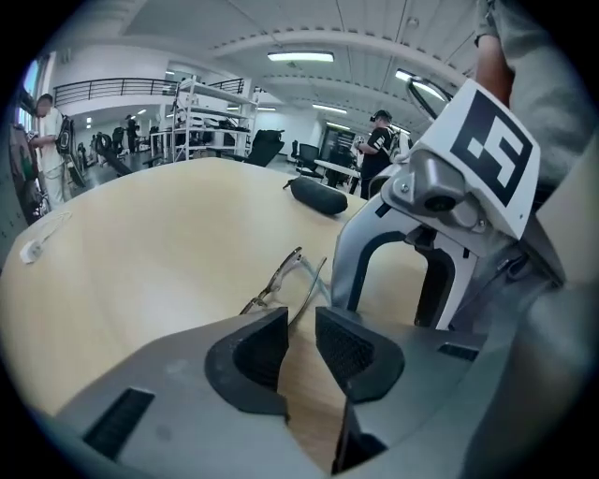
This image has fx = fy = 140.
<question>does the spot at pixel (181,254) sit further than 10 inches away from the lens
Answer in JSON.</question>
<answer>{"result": false}</answer>
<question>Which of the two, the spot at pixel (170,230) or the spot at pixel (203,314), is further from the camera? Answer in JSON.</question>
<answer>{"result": "spot at pixel (170,230)"}</answer>
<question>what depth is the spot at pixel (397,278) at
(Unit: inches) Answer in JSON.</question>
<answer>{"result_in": 8.3}</answer>
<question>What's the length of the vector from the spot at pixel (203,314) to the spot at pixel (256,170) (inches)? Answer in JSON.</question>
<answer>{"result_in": 24.2}</answer>
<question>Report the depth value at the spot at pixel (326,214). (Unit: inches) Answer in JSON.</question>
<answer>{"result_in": 13.8}</answer>
